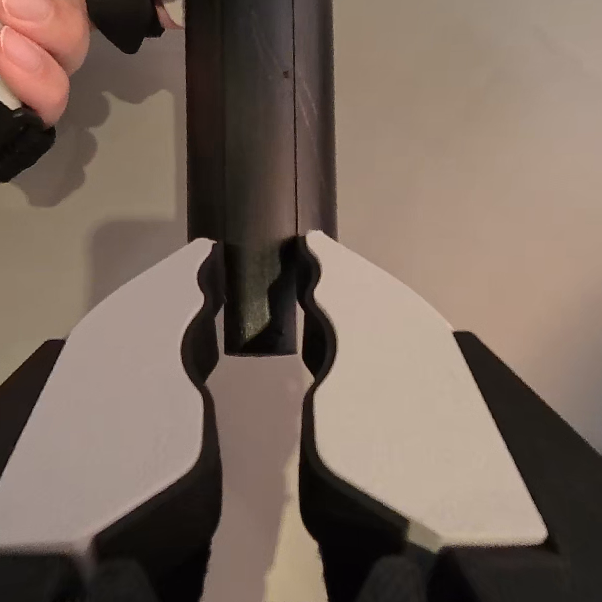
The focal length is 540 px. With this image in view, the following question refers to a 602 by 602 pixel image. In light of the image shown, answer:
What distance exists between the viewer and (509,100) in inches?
11.79

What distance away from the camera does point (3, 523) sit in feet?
0.212

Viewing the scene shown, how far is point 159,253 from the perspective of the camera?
246 millimetres

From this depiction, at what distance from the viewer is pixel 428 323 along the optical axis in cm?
10.2

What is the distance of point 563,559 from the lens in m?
0.066

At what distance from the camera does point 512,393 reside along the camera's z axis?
0.088 metres

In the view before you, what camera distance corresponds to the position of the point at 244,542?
236 millimetres

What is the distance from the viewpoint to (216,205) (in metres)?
0.141

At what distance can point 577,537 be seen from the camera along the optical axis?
6.8cm
